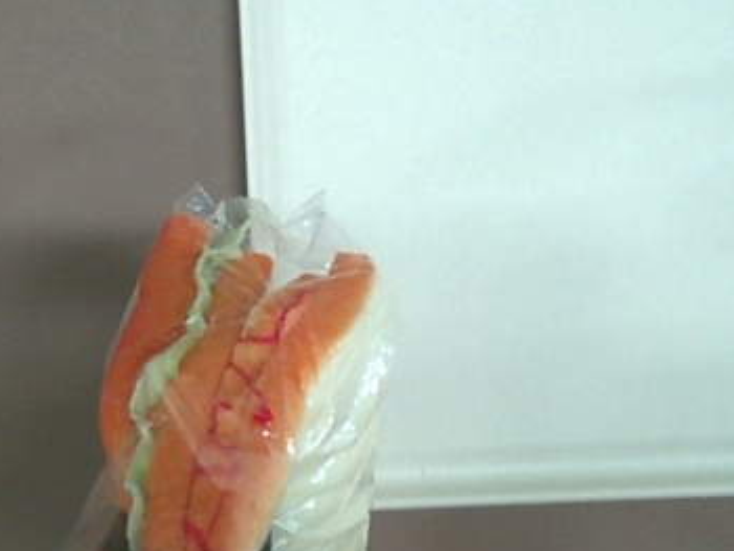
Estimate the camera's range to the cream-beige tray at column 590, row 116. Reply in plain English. The camera is separated from the cream-beige tray at column 590, row 116 by 12.4 in.
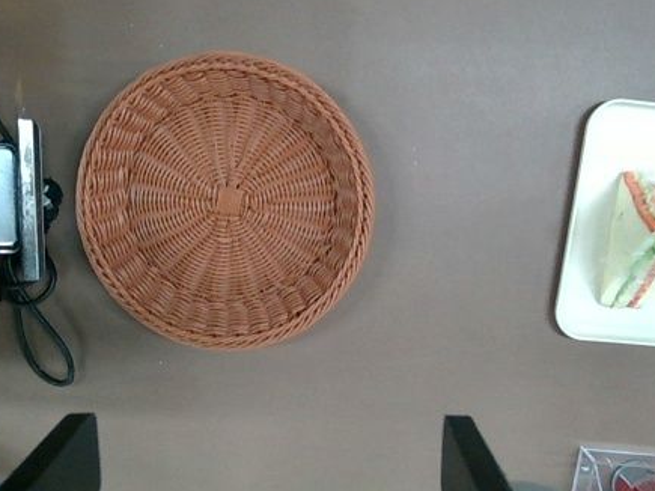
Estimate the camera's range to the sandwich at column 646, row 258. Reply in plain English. The camera is separated from the sandwich at column 646, row 258 by 22.4 in.
